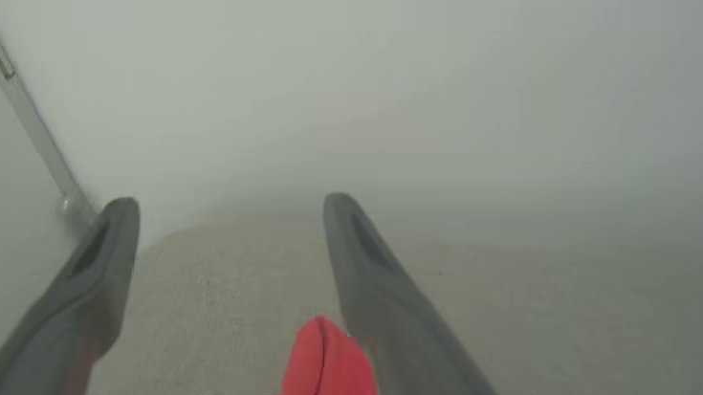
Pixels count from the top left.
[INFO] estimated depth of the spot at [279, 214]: 609 millimeters
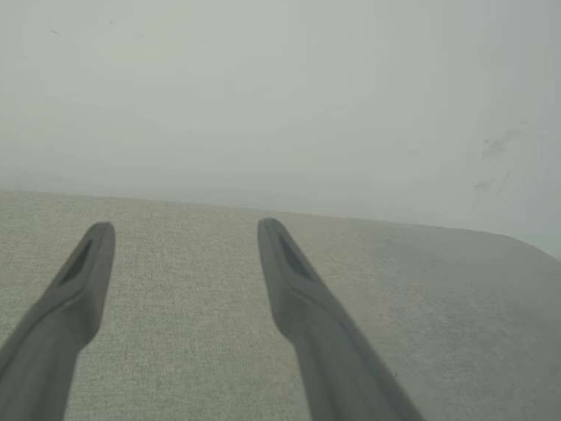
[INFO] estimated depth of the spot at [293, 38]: 554 millimeters
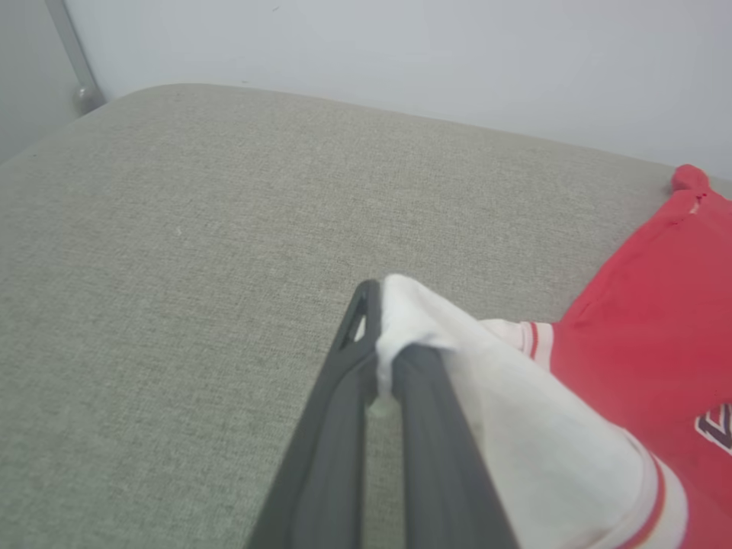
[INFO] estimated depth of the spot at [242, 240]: 234 millimeters
